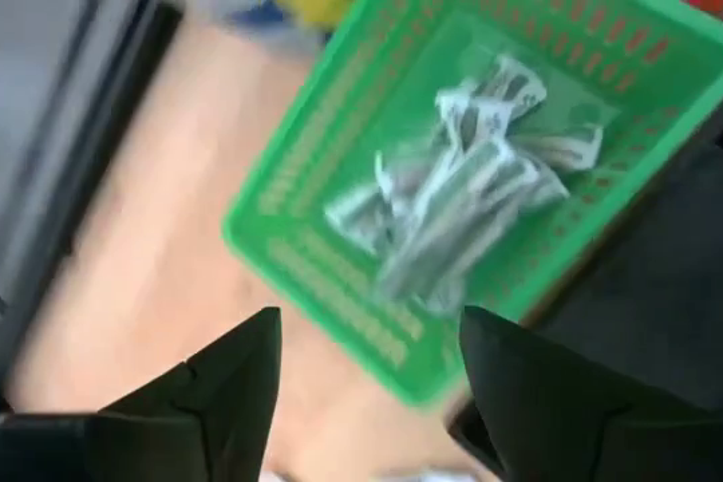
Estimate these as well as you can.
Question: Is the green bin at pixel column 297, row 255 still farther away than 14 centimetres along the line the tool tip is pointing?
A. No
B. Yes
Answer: A

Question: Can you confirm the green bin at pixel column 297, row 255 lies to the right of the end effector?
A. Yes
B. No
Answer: B

